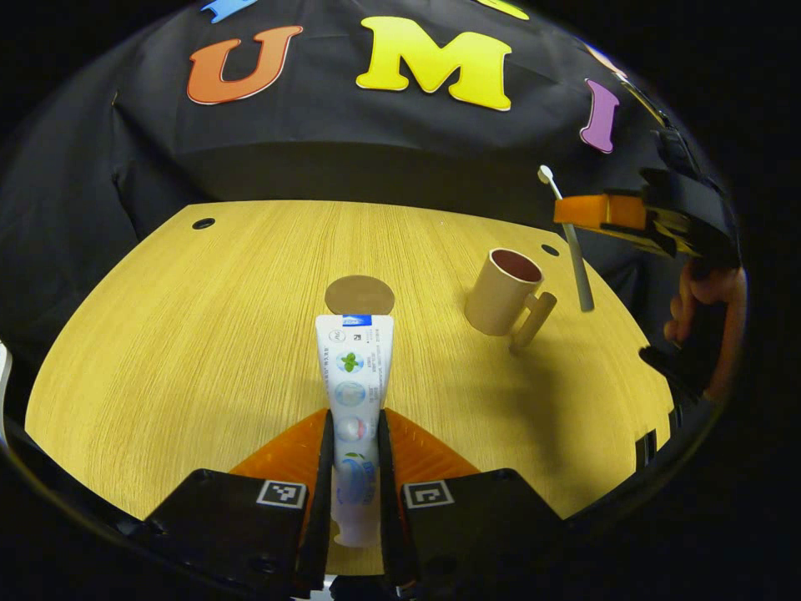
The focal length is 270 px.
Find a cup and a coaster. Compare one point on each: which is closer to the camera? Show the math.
Cup: at (504, 291), depth ~ 26.5 cm
Coaster: at (360, 294), depth ~ 34.3 cm
Comparison: 26.5 < 34.3
Closer: cup
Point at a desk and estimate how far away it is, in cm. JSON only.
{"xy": [179, 350], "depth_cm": 25.1}
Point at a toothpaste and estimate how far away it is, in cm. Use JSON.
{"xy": [355, 375], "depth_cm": 12.6}
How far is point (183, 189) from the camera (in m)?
0.50
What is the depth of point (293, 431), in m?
0.12
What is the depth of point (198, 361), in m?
0.25
